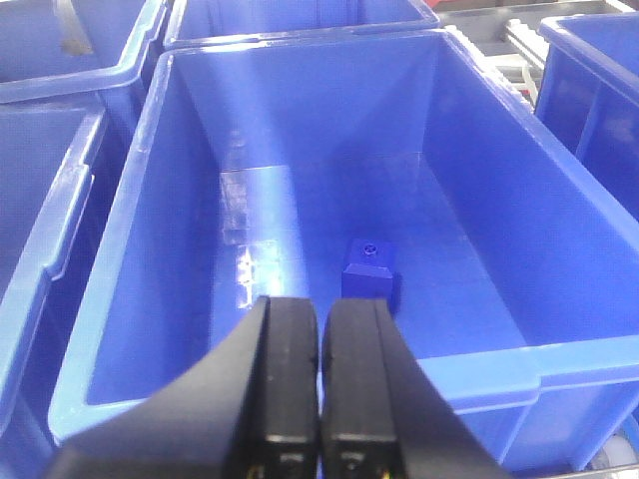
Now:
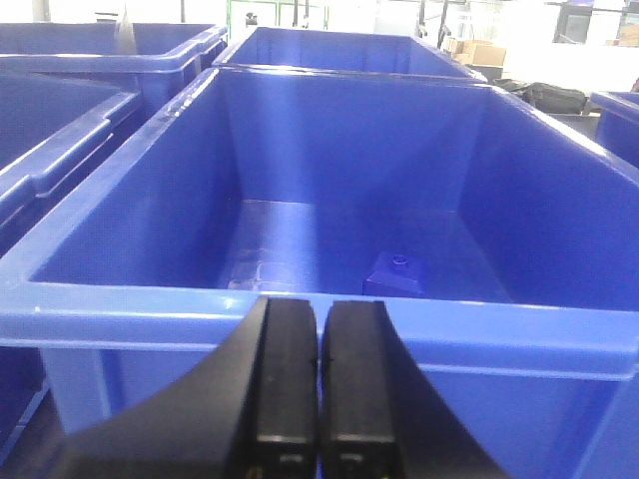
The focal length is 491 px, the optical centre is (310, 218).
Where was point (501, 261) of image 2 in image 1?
[462, 210]
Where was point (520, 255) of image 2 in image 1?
[477, 209]
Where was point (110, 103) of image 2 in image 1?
[81, 137]
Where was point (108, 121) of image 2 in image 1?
[87, 166]
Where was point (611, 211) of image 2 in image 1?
[547, 191]
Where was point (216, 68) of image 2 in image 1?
[169, 53]
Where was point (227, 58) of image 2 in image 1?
[176, 31]
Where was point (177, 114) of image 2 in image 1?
[149, 147]
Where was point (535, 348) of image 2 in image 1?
[469, 397]
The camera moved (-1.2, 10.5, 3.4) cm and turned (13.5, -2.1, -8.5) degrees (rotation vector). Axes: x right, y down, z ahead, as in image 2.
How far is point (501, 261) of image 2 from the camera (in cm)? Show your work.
In image 1: (462, 210)
Lens distortion: small
Corrected for the turn = (462, 210) rotated by (-13.5, 2.1, 8.5) degrees = (478, 353)
Disparity in y = 353 - 261 = 92 px
Pixels from centre = 353 - 218 = 135 px
Depth = (focal length * move down - pixels from centre * move ahead) / disparity = (491 * 10.5 - 135 * 3.4) / 92 = (5155.5 - 459) / 92 = 4696.5 / 92 = 51.0 cm
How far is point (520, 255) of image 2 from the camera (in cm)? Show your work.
In image 1: (477, 209)
Lens distortion: small
Corrected for the turn = (477, 209) rotated by (-13.5, 2.1, 8.5) degrees = (493, 354)
Disparity in y = 354 - 255 = 99 px
Pixels from centre = 354 - 218 = 136 px
Depth = (focal length * move down - pixels from centre * move ahead) / disparity = (491 * 10.5 - 136 * 3.4) / 99 = (5155.5 - 462.4) / 99 = 4693.1 / 99 = 47.4 cm
